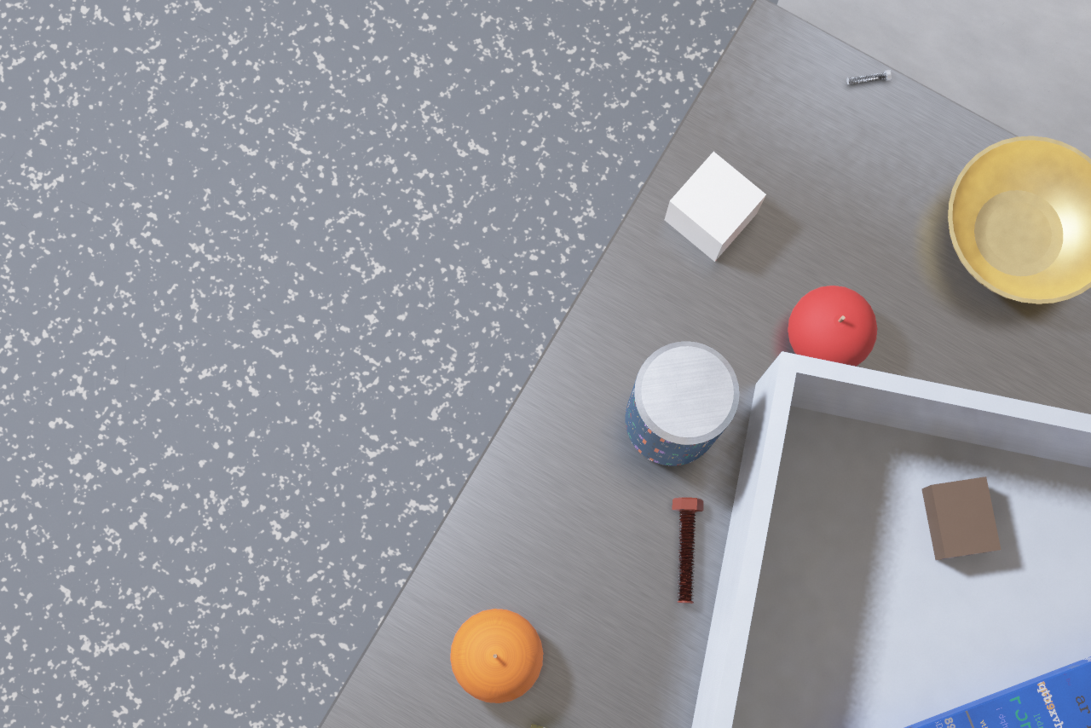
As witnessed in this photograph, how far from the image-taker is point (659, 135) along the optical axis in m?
1.818

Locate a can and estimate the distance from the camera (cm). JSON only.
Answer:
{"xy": [681, 402], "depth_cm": 94.7}

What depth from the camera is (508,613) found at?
100.4cm

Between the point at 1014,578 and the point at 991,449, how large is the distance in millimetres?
90

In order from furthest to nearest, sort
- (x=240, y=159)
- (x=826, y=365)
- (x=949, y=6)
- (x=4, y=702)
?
(x=240, y=159), (x=4, y=702), (x=949, y=6), (x=826, y=365)

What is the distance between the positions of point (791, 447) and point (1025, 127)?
52.8cm

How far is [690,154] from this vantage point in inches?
43.47

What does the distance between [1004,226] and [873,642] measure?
0.313m

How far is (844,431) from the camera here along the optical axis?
1064 millimetres

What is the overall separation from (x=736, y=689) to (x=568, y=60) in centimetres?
108.2

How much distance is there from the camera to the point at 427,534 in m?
1.731

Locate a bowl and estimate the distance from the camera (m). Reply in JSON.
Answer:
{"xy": [1025, 219], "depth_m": 1.091}

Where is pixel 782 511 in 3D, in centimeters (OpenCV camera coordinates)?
(16.5, 10.3, 105.4)

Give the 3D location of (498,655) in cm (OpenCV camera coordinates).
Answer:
(-3.1, 18.9, 98.2)

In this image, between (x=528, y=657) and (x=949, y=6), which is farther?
(x=949, y=6)

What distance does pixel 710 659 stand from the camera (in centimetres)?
100.1

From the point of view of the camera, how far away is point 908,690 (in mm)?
1031

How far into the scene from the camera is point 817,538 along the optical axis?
1050 mm

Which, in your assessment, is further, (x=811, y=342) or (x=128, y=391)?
(x=128, y=391)
